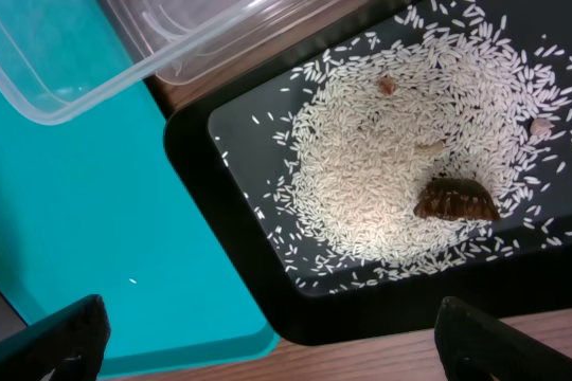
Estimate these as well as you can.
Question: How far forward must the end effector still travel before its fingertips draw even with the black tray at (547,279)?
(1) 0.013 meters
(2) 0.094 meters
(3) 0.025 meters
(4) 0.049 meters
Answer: (2) 0.094 meters

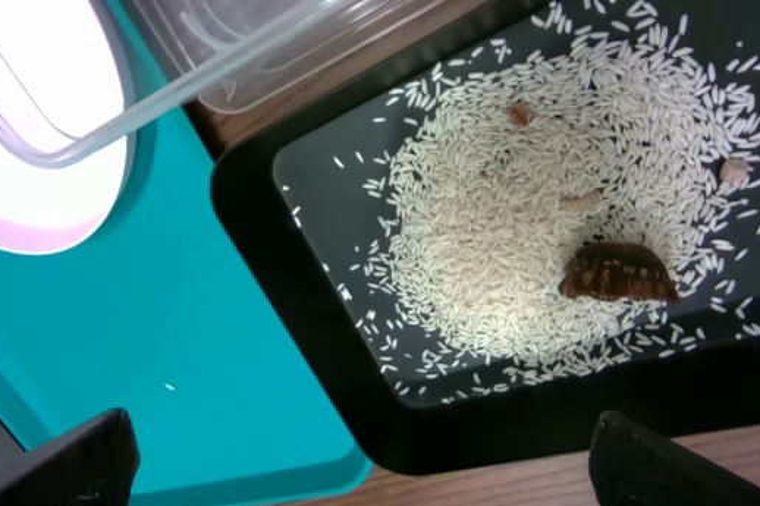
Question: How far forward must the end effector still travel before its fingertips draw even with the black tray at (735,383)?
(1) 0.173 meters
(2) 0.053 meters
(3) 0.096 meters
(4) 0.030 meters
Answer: (3) 0.096 meters

